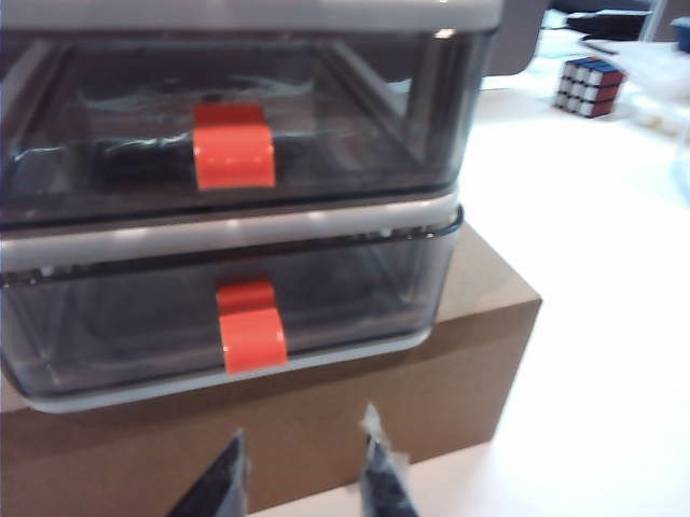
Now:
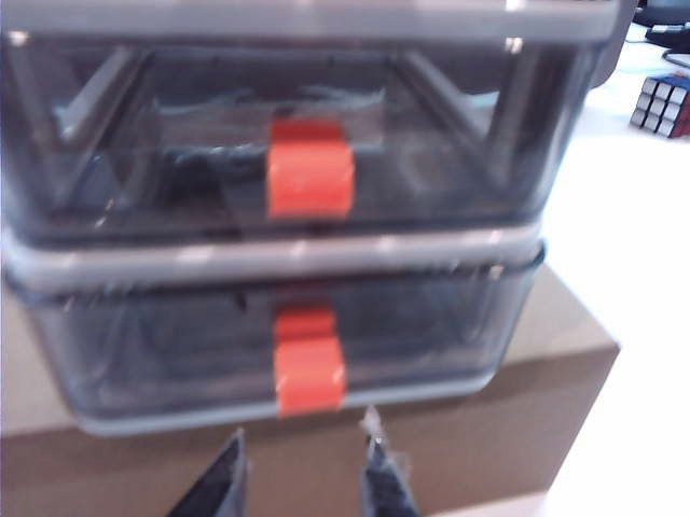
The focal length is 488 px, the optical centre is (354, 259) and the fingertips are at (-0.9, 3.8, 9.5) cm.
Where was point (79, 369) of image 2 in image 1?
[25, 351]
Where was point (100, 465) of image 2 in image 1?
[59, 443]
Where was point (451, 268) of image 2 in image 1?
[381, 237]
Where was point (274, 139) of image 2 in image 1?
[197, 123]
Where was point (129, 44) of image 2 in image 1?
[49, 37]
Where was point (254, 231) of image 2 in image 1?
[187, 209]
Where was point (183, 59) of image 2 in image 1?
[106, 51]
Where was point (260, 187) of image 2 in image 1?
[191, 170]
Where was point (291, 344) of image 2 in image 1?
[233, 314]
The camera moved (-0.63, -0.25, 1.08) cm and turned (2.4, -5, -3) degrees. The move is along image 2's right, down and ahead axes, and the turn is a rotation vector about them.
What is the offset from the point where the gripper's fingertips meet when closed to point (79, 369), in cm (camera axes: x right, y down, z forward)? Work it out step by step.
Match in image 1: (25, 351)
Lens distortion: small
With the camera's turn undone = (25, 351) rotated by (-2.4, 5, 3) degrees = (77, 351)
Disparity in y = 351 - 369 = -18 px
Pixels from centre = 351 - 259 = 92 px
Depth = (focal length * move down - pixels from centre * move ahead) / disparity = (488 * (-0.25) - 92 * 1.08) / (-18) = (-122 - 99.36) / (-18) = -221.36 / (-18) = 12.3 cm
Right of the camera = (x - centre x) * depth / focal length = (79 - 354) * 12.3 / 488 = -6.9 cm
Down from the camera = (y - centre y) * depth / focal length = (369 - 259) * 12.3 / 488 = 2.8 cm
From the fingertips = (right, down, depth) - fingertips = (-6.9, 2.8, 12.3) - (-0.9, 3.8, 9.5) = (-6.0, -1.0, 2.8) cm
Would the fingertips close on that exact spot? no
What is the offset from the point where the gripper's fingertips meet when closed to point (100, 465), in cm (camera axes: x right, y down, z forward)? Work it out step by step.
Match in image 1: (59, 443)
Lens distortion: small
With the camera's turn undone = (59, 443) rotated by (-2.4, 5, 3) degrees = (101, 443)
Disparity in y = 443 - 465 = -22 px
Pixels from centre = 443 - 259 = 184 px
Depth = (focal length * move down - pixels from centre * move ahead) / disparity = (488 * (-0.25) - 184 * 1.08) / (-22) = (-122 - 198.72) / (-22) = -320.72 / (-22) = 14.6 cm
Right of the camera = (x - centre x) * depth / focal length = (100 - 354) * 14.6 / 488 = -7.6 cm
Down from the camera = (y - centre y) * depth / focal length = (465 - 259) * 14.6 / 488 = 6.2 cm
From the fingertips = (right, down, depth) - fingertips = (-7.6, 6.2, 14.6) - (-0.9, 3.8, 9.5) = (-6.7, 2.4, 5.1) cm
Would the fingertips close on that exact spot? no
